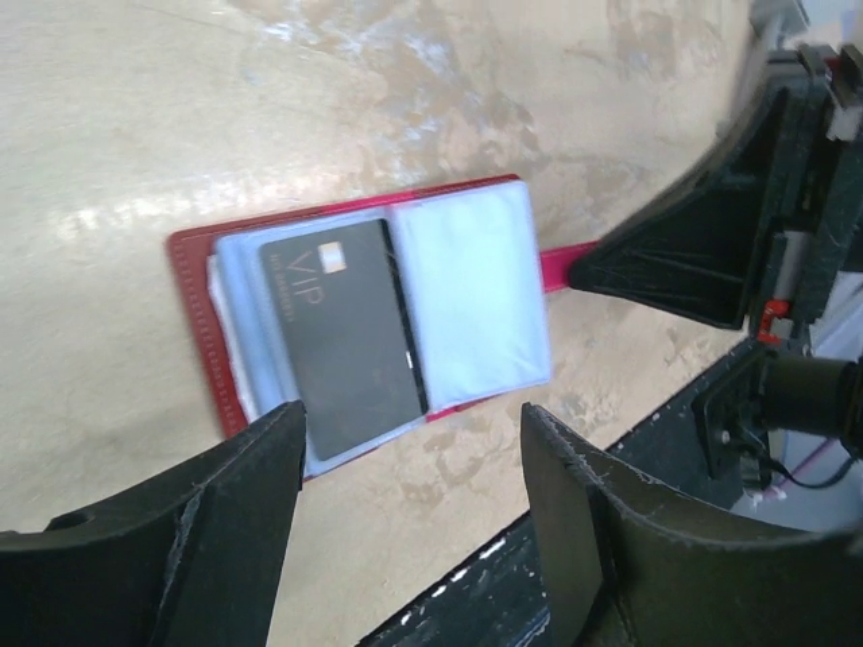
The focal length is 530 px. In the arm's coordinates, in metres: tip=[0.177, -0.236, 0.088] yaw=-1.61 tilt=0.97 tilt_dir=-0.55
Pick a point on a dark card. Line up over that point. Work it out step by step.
Dark card: at (331, 279)
Spot straight below the gripper: (320, 386)
Offset right in the image: about 0.004 m
Offset up in the image: about 0.041 m
Image right, in the arm's axes = (cos(yaw), sin(yaw)) = (cos(-1.61), sin(-1.61)) = (-0.039, -0.999)
Image up, in the arm's axes = (-sin(yaw), cos(yaw)) = (0.999, -0.039)
Move = offset right * image right + offset up * image up = 0.004 * (-0.039, -0.999) + 0.041 * (0.999, -0.039) = (0.041, -0.006) m
Target = tip + move = (0.177, -0.236) + (0.041, -0.006) = (0.218, -0.242) m
Distance to move = sqrt(0.041^2 + (-0.006)^2) = 0.041 m
Lined up to begin with (within 0.02 m)? 0.041 >= 0.02, so no
